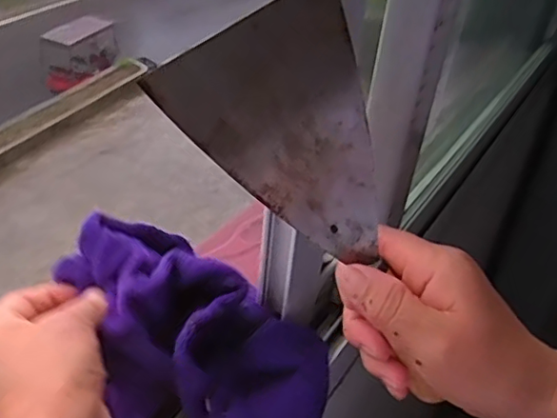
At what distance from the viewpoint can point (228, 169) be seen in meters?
0.275

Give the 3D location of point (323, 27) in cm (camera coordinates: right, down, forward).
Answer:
(1.8, -7.4, 24.0)

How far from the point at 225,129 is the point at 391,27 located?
0.138 meters

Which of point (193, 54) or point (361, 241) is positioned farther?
point (361, 241)

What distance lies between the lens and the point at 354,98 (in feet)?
0.823

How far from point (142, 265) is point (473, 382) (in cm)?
21.7

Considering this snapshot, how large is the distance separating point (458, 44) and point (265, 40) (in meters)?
0.807

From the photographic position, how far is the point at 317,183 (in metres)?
0.272

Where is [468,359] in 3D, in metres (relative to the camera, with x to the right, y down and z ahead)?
(0.084, 0.067, 0.255)

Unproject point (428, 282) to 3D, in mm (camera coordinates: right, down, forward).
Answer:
(70, 34, 269)

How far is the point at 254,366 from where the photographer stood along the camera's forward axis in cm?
38.1

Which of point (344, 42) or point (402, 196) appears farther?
point (402, 196)

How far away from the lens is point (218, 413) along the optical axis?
362 mm

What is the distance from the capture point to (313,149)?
10.40 inches

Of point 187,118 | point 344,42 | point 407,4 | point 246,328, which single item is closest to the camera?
point 344,42

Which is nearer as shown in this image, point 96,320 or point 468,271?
point 468,271

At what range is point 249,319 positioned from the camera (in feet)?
1.331

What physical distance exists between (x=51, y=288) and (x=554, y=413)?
29.4 centimetres

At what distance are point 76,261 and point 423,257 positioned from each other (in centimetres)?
22.4

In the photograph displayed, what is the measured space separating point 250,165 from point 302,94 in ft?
0.135

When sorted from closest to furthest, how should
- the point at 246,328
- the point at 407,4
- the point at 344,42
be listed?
the point at 344,42 → the point at 407,4 → the point at 246,328

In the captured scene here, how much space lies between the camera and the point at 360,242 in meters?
0.280

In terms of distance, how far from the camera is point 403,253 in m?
0.279
